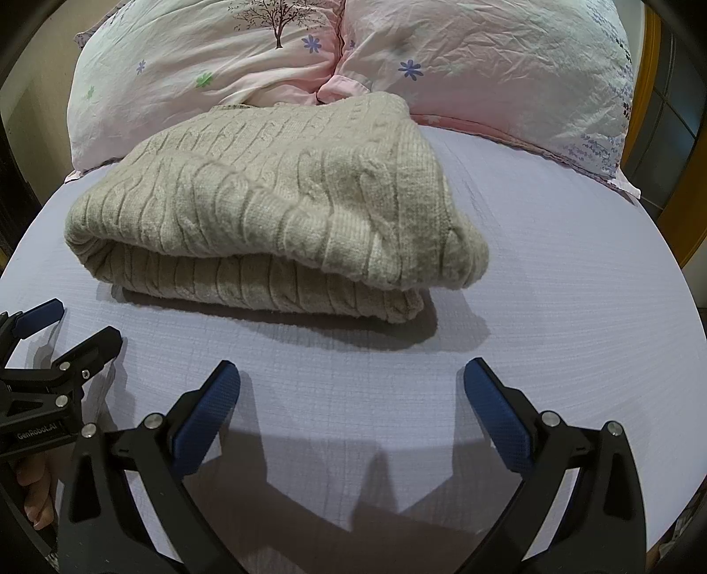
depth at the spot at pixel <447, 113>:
24.0 cm
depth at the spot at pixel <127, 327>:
12.0 cm
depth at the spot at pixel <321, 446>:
9.7 cm
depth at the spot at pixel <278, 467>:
9.1 cm
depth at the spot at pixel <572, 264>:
15.1 cm
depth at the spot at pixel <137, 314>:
12.5 cm
